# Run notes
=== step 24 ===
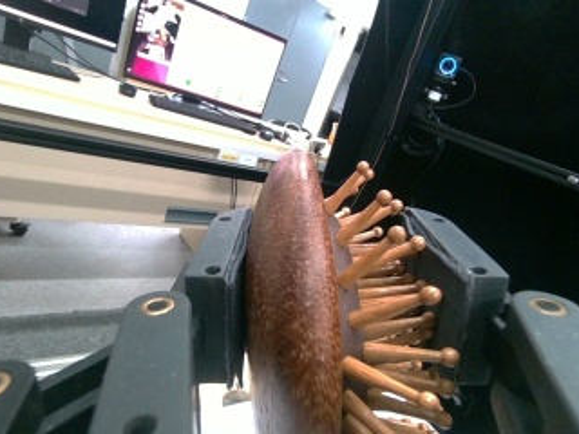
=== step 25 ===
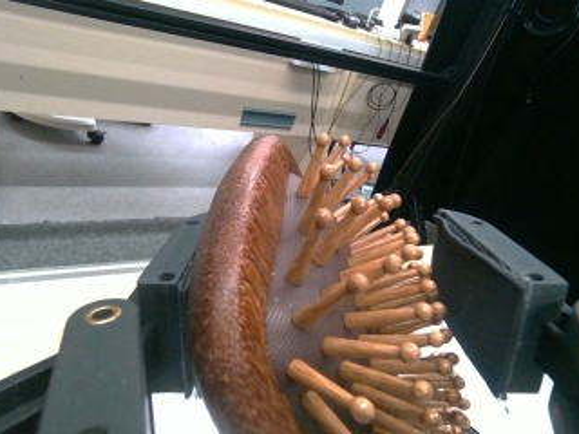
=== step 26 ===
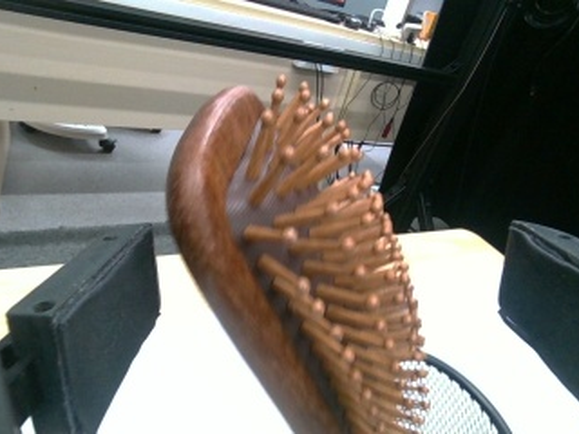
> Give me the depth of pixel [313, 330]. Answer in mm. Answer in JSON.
{"answer_mm": 85}
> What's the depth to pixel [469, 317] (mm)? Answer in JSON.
{"answer_mm": 389}
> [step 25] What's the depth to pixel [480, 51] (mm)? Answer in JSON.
{"answer_mm": 1173}
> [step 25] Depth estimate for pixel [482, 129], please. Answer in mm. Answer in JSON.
{"answer_mm": 1319}
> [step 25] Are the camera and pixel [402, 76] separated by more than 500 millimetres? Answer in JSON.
{"answer": true}
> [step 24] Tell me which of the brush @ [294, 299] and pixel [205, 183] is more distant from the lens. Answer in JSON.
{"answer": "pixel [205, 183]"}
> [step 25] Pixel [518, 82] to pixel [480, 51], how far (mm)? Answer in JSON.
{"answer_mm": 188}
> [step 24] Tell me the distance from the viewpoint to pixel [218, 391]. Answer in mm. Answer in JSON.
{"answer_mm": 493}
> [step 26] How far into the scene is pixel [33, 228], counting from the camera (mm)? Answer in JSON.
{"answer_mm": 1204}
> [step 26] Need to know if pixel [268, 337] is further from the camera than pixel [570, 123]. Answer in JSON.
{"answer": false}
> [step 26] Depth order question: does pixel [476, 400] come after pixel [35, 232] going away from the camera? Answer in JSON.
{"answer": false}
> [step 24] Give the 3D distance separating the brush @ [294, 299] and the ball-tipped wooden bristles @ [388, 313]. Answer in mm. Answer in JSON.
{"answer_mm": 24}
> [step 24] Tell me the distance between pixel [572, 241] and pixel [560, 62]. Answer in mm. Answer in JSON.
{"answer_mm": 507}
